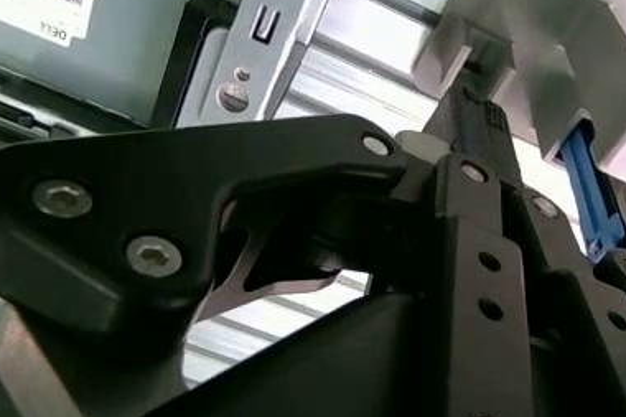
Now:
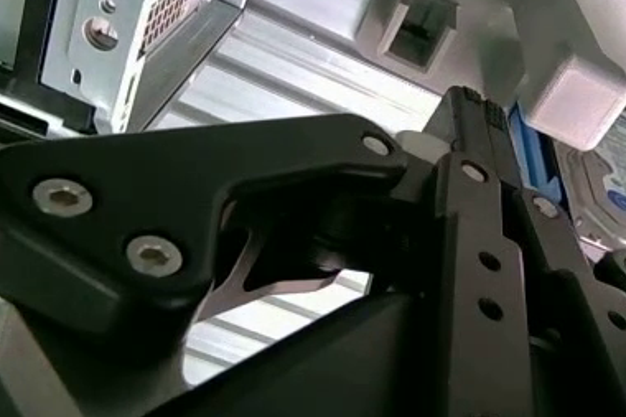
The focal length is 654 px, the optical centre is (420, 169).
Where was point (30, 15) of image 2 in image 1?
[169, 81]
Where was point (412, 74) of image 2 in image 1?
hidden
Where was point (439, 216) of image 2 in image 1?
on the gripper
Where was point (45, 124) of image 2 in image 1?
hidden
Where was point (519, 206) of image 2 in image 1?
on the gripper
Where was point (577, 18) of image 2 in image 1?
out of view
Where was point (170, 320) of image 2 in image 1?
on the gripper
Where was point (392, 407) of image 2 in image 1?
on the gripper
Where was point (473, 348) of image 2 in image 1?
on the gripper
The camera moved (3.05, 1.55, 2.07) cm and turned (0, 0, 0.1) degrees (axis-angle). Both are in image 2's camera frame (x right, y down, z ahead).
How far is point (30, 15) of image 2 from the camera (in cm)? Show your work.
Match in image 1: (169, 81)
Lens distortion: small
Without the rotation = (169, 81) rotated by (0, 0, -0.1) degrees = (169, 81)
Disparity in x = 169 - 30 = 139 px
Pixels from centre = 169 - 420 = -251 px
Depth = (focal length * move right - pixels from centre * move ahead) / disparity = (654 * 3.05 - (-251) * 2.07) / 139 = (1994.7 - (-519.57)) / 139 = 2514.27 / 139 = 18.1 cm
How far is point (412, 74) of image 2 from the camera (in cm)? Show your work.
Match in image 1: hidden, so can't triangulate
Estimated depth ≈ 36.6 cm
